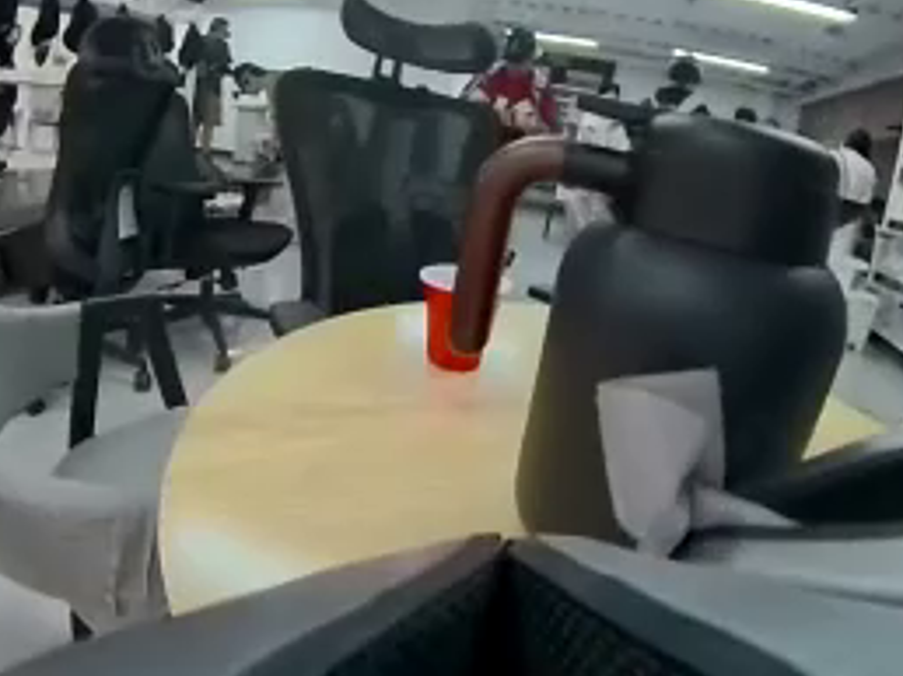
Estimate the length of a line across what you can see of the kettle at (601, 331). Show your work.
Physical size: about 17.5 cm
Opposite edges: (453, 339), (844, 318)
Size in pixels = sqrt((844 - 453)^2 + (339 - 318)^2) = 392 px
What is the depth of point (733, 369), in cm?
18.0
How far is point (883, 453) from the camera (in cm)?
14.4
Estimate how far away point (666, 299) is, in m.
0.19
